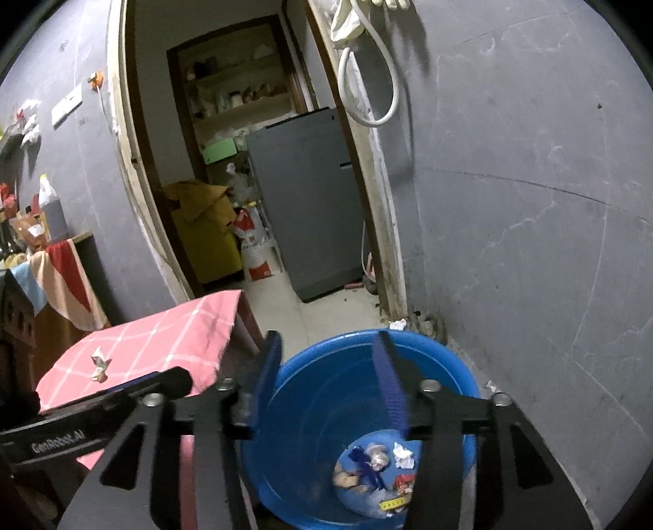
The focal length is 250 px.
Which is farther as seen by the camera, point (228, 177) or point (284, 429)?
point (228, 177)

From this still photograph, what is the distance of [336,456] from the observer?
0.388 m

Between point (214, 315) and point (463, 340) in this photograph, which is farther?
point (463, 340)

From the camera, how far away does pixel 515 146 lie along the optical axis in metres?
0.311

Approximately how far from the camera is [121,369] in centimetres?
26.7

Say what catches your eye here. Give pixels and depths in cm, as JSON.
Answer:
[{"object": "grey fridge", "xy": [306, 196], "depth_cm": 104.9}, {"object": "blue bucket", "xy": [449, 367], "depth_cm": 25.0}]

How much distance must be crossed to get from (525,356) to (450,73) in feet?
2.176

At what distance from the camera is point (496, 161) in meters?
0.376

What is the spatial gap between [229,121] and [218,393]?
6.702 feet

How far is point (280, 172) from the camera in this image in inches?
38.62

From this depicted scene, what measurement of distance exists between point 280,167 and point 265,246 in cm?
74.6

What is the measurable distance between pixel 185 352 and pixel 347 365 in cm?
23.0

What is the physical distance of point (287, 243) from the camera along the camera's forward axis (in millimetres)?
1098

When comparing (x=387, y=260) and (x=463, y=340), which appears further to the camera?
(x=387, y=260)

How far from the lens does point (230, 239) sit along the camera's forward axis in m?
1.594

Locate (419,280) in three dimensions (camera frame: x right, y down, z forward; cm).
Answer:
(35.2, 3.3, 88.0)

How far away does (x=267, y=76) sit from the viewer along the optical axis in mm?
1484

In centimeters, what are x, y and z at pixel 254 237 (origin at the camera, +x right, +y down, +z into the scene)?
(-45.3, -22.1, 158.6)
